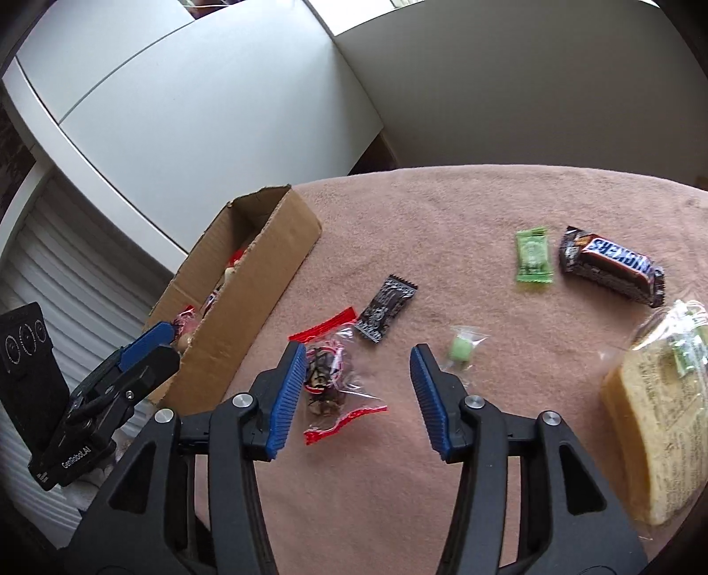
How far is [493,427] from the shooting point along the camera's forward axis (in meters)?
0.06

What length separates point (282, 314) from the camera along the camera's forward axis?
254 mm

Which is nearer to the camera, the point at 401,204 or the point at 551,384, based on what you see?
the point at 551,384

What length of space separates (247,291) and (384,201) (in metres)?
0.16

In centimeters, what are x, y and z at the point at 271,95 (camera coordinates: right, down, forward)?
(-16.9, -37.1, 44.2)

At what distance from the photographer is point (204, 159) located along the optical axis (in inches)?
14.80

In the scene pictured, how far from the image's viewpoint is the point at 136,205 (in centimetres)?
30.0

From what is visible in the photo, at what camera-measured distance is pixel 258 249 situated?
233 millimetres

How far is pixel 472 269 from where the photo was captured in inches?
7.17

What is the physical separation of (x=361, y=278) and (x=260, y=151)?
0.38m

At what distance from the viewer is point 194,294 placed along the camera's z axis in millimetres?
339

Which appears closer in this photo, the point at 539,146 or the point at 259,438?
the point at 259,438

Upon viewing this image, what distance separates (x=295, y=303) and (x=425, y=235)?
13.4 cm

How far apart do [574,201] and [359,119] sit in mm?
631

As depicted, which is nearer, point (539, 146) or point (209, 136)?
point (209, 136)

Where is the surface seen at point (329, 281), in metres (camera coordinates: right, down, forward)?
(-0.023, 0.003, 0.246)

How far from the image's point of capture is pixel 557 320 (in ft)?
0.43
